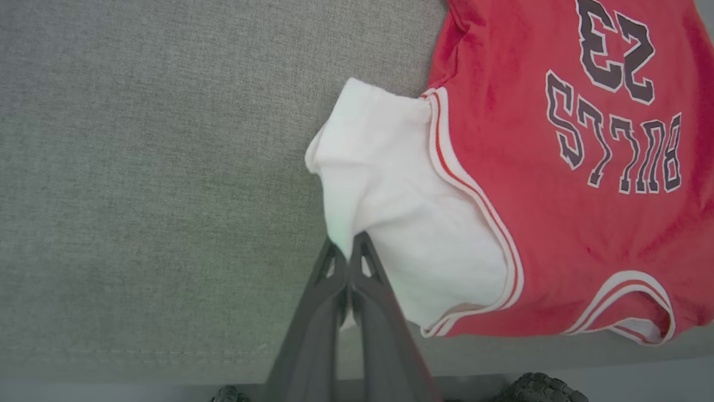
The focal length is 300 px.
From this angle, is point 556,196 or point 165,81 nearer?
point 165,81

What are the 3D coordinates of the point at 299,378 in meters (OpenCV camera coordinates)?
(-0.011, 0.033, 0.056)

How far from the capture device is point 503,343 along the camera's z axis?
19.4cm

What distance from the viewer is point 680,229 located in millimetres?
219

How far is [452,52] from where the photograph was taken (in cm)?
17.1

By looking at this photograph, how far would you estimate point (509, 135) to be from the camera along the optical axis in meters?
0.177

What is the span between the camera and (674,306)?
217 mm

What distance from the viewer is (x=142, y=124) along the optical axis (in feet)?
0.440

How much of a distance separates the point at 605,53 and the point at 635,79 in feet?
0.111

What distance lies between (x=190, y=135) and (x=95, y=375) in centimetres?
12.0

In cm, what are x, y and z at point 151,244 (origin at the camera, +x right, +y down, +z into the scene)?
(-9.5, 2.0, 13.5)

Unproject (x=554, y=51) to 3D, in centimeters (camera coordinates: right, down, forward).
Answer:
(13.3, -10.1, 19.6)

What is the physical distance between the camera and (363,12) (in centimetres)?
16.4

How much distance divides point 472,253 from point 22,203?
20.5 centimetres

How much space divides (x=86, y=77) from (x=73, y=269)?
3.47 inches

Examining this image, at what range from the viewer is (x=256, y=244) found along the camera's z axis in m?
0.147

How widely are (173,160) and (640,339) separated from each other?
33.8 cm

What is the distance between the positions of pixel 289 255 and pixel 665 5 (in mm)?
379

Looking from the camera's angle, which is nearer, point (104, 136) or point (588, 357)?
point (104, 136)

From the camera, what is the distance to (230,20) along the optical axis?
0.145 meters
